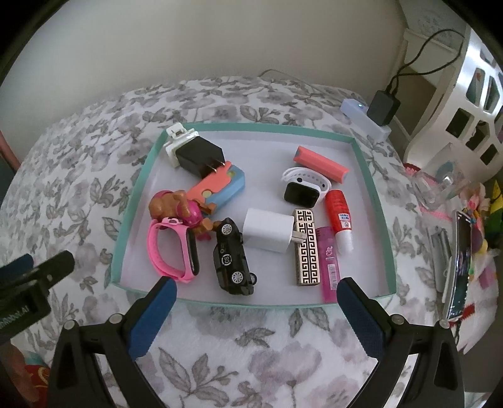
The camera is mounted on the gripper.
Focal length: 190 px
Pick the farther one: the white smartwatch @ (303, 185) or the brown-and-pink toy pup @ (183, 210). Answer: The white smartwatch
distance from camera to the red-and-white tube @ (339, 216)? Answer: About 19.9 cm
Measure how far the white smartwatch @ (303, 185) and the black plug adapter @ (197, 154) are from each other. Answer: About 12.8 cm
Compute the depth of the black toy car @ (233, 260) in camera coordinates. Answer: About 16.3 cm
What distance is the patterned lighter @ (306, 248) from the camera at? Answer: About 18.6 cm
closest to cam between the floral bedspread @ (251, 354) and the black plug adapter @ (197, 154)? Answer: The floral bedspread
